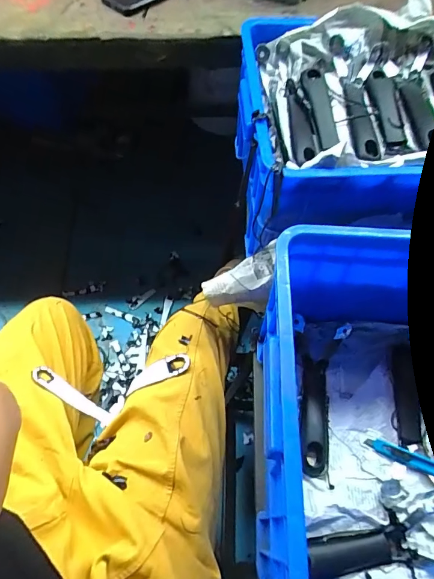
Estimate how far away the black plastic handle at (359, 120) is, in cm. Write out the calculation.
Edge pixels: (344, 79), (369, 161)
Physical size ≈ 12.5 cm
Size in the image = √((369 − 344)² + (161 − 79)²) = 86 px
Focal length ≈ 380 px
Distance = focal length × physical size ÷ size in the image = 380 × 12.5 ÷ 86 = 55.2 cm
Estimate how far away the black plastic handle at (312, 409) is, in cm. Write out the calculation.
Edge pixels: (314, 360), (314, 477)
Physical size ≈ 15.4 cm
Size in the image = 477 − 360 = 117 px
Distance = focal length × physical size ÷ size in the image = 380 × 15.4 ÷ 117 = 50.0 cm
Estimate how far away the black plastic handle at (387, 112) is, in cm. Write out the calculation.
Edge pixels: (375, 70), (403, 152)
Physical size ≈ 13.1 cm
Size in the image = √((403 − 375)² + (152 − 70)²) = 87 px
Distance = focal length × physical size ÷ size in the image = 380 × 13.1 ÷ 87 = 57.2 cm
